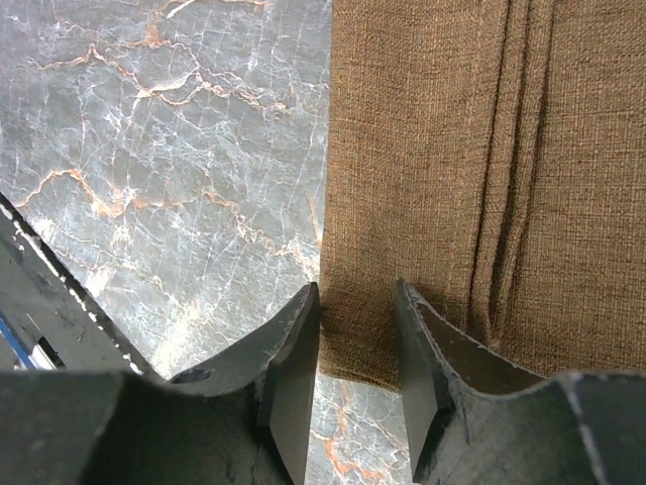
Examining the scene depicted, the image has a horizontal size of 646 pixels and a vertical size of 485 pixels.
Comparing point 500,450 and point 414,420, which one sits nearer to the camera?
point 500,450

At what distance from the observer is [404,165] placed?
5.94 inches

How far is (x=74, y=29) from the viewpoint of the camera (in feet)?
0.82

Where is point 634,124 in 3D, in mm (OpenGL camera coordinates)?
(89, 34, -116)

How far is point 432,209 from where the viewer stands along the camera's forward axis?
0.481 ft

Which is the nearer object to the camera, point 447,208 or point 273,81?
point 447,208

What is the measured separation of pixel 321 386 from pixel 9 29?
0.28 metres

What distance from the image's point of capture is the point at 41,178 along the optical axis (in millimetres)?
267

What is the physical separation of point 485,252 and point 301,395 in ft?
0.24

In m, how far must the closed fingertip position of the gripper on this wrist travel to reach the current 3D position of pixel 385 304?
0.01

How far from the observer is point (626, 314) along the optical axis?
0.12 metres

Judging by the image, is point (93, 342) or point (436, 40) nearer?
point (436, 40)

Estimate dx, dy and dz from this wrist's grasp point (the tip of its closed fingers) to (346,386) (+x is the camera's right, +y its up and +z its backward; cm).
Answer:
(-0.3, -3.8, -1.9)

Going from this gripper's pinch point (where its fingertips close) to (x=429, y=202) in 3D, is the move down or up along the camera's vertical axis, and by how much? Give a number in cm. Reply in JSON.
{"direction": "up", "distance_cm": 3.1}

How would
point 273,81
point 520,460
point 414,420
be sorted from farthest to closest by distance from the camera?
point 273,81 → point 414,420 → point 520,460

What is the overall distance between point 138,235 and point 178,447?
7.68 inches

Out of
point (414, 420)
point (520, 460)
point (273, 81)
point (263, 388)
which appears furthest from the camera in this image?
point (273, 81)

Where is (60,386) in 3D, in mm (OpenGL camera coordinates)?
(-20, -11, -36)

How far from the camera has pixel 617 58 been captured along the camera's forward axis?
0.387ft

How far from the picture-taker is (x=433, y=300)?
0.15 metres

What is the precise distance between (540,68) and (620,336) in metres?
0.08

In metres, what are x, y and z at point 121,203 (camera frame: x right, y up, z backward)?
(-0.102, 0.020, -0.232)

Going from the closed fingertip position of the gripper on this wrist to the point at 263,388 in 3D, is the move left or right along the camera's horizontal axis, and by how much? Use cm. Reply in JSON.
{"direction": "left", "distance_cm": 2.2}

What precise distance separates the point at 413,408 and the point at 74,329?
8.50 inches

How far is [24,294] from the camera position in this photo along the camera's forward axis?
278 mm

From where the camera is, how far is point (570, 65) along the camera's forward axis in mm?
124

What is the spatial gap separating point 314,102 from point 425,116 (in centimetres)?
4.7
